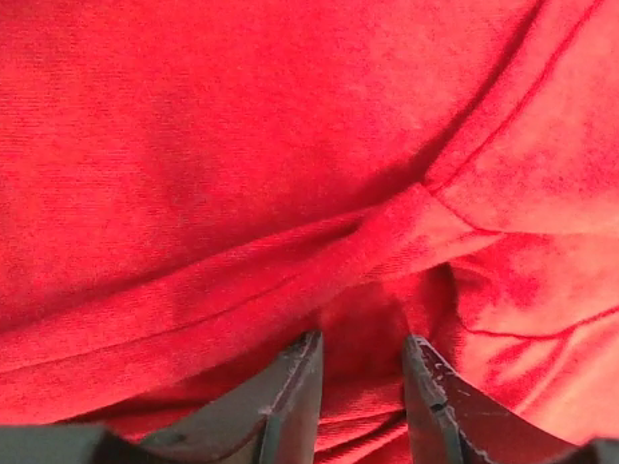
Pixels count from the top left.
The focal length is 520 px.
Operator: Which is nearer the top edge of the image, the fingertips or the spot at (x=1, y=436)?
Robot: The fingertips.
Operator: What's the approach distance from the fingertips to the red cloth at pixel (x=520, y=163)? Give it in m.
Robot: 0.020 m.
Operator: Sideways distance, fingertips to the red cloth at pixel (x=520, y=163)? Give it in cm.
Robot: Right 3.8 cm.
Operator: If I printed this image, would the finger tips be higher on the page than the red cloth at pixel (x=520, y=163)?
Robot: No.
